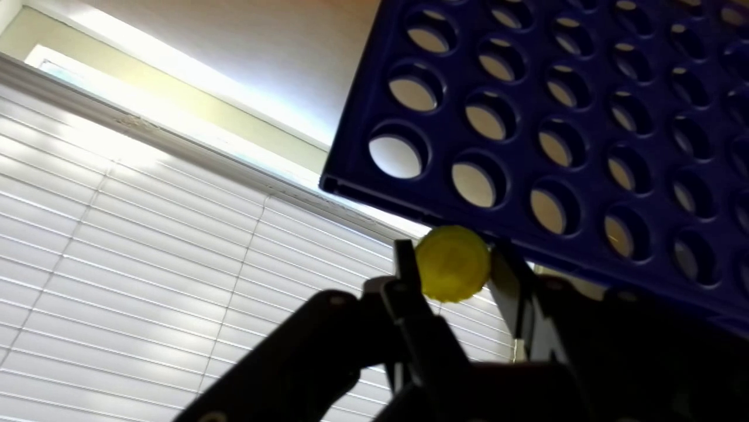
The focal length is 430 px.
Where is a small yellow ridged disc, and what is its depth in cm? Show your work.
Location: (451, 249)
Opposite edges: (452, 225), (452, 301)
Size in the image = 301 - 225 = 76 px
Actual size ~ 2.7 cm
Distance from the camera = focal length * actual size / size in the image = 430 * 2.7 / 76 = 15.3 cm
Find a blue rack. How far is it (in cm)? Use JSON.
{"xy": [610, 80], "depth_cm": 20.2}
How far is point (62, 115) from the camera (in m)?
0.523
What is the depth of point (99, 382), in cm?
47.8
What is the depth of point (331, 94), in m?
0.528
